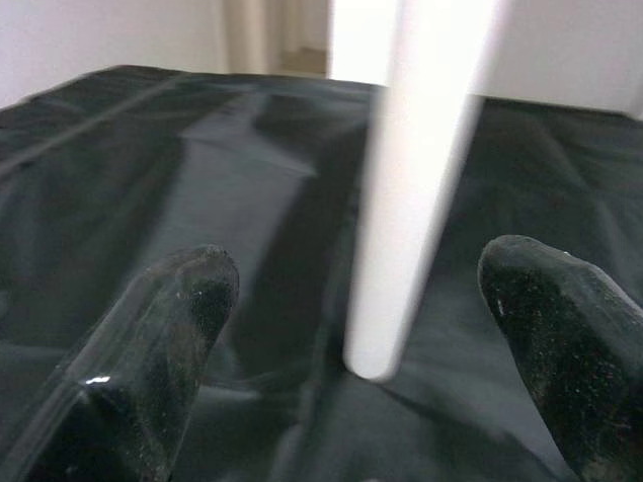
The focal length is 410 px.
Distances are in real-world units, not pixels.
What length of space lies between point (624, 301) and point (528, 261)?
1.8 centimetres

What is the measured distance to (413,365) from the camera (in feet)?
0.75

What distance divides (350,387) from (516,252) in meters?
0.16

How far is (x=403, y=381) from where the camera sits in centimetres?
22.1

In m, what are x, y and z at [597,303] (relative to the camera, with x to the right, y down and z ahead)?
(0.045, 0.010, 0.065)

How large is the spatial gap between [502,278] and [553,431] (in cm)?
3.0

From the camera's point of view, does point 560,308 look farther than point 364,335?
No

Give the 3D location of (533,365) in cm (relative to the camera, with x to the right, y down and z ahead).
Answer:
(4.1, 2.4, 7.8)

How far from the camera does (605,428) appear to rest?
6.0 cm

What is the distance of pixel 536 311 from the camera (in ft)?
0.25

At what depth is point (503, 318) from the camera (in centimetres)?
8.8

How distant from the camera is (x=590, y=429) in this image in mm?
63

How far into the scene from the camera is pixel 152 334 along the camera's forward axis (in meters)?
0.06

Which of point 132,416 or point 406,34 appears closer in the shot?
point 132,416

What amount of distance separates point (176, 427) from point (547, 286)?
7.1 centimetres

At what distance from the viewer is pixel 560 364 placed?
0.229 ft

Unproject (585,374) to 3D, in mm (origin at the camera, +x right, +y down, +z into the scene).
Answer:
(42, 21, 64)

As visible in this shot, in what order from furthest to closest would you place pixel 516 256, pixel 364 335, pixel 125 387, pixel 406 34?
1. pixel 364 335
2. pixel 406 34
3. pixel 516 256
4. pixel 125 387

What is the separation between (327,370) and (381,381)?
3.0 centimetres

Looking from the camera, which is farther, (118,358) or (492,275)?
(492,275)

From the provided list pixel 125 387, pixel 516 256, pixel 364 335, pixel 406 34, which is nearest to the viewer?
pixel 125 387

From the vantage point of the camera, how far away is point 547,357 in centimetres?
7.3

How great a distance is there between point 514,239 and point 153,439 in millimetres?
81
